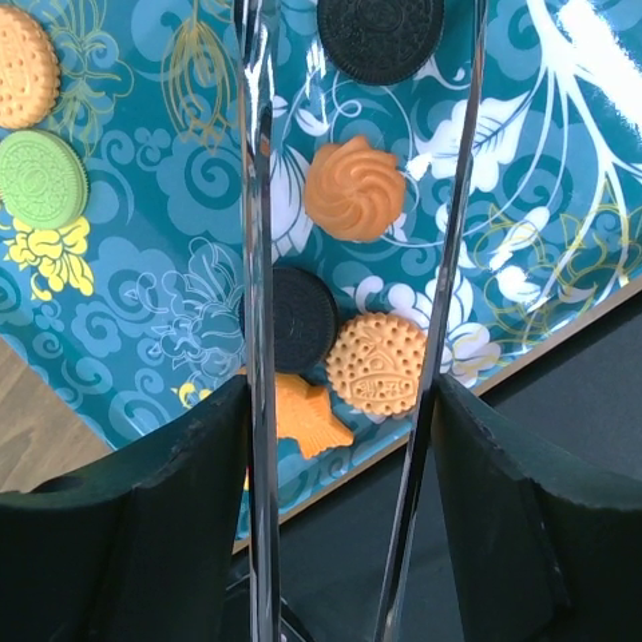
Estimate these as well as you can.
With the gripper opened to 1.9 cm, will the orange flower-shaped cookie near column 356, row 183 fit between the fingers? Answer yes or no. no
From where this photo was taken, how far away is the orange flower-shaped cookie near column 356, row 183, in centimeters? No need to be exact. That's 20 cm.
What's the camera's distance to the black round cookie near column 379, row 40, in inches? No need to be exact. That's 7 in.
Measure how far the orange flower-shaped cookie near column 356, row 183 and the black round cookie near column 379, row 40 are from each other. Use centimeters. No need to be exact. Best guess: 5 cm.
